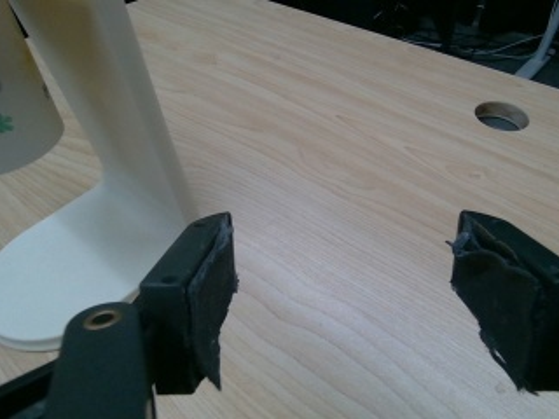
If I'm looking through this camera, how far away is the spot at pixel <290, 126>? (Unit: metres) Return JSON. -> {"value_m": 0.352}
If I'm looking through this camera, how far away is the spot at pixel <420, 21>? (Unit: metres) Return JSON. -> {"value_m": 1.863}
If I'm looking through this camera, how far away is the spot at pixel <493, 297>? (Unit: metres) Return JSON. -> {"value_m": 0.079}
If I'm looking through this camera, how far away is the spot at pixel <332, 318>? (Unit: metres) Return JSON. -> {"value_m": 0.219}
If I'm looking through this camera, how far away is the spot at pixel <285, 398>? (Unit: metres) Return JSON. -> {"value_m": 0.193}
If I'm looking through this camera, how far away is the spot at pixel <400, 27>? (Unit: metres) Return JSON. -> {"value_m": 1.820}
